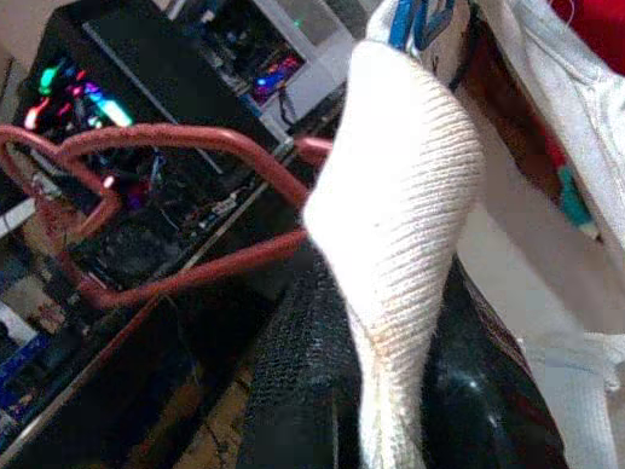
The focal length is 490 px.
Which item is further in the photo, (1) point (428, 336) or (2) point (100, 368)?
(2) point (100, 368)

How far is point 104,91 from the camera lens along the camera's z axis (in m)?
0.889

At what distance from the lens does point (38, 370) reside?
0.804 metres

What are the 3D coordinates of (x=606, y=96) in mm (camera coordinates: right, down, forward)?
(104, -49, 167)

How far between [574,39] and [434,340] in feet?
0.498

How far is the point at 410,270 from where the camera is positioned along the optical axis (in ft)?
0.196

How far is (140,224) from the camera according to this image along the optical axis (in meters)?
1.046

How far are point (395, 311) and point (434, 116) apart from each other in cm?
2.6

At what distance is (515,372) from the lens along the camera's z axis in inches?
2.39

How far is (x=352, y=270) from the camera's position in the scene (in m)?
0.061

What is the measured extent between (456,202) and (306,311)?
2.4 cm

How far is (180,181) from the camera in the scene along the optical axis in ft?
3.050

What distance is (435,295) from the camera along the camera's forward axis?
0.200 ft

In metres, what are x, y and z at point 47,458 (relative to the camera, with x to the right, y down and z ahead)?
(-0.315, 0.267, 0.612)

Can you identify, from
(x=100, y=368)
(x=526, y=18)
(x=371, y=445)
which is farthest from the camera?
(x=100, y=368)

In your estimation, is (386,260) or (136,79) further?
(136,79)

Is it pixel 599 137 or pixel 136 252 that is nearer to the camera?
pixel 599 137

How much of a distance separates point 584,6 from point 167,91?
720 millimetres

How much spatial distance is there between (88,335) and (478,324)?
2.874 feet

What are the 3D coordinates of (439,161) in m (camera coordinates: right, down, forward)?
(0.016, -0.009, 0.062)

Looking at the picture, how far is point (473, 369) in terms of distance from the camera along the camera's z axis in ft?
0.190

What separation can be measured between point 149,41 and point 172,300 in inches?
19.56

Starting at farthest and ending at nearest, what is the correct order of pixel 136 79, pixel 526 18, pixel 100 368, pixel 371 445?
pixel 136 79 → pixel 100 368 → pixel 526 18 → pixel 371 445
